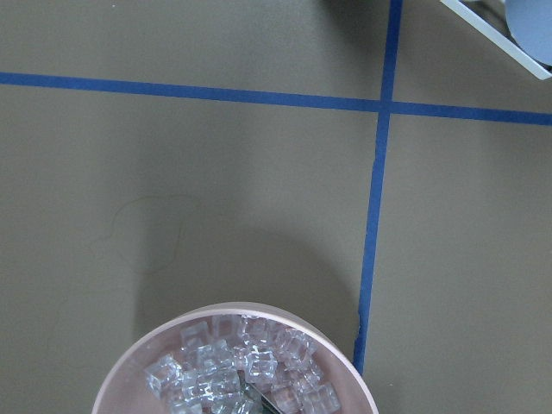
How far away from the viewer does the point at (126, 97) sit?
0.346 meters.
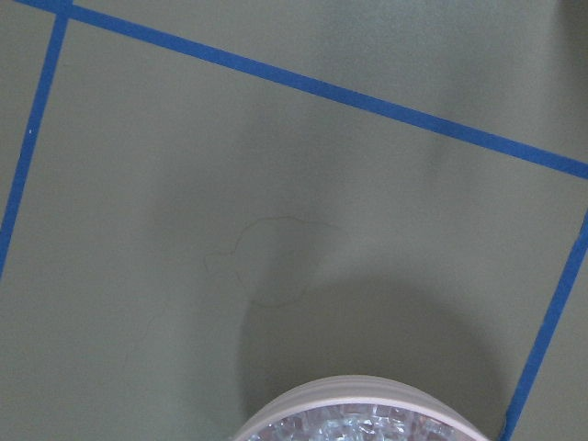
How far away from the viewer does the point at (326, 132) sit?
0.300 meters.
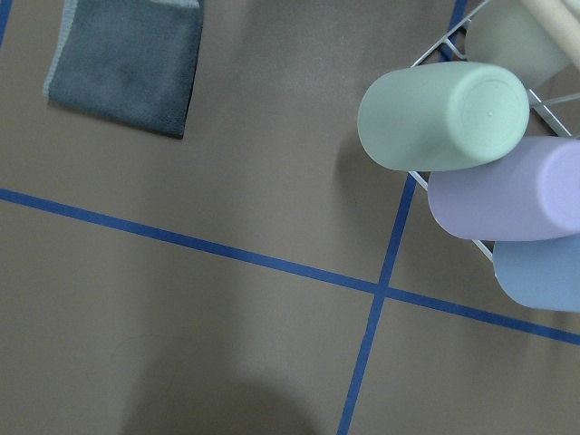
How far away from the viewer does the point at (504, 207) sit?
0.264 meters.
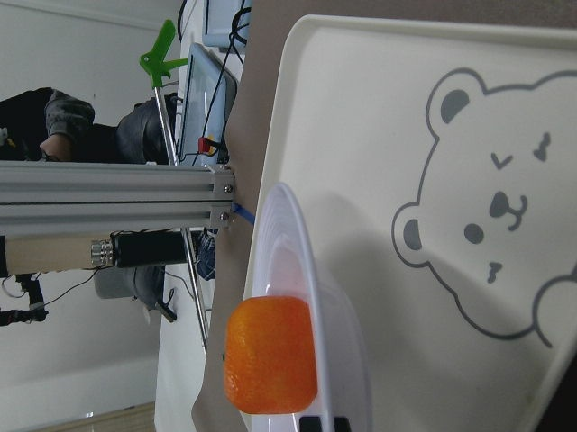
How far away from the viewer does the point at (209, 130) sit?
0.783 meters.
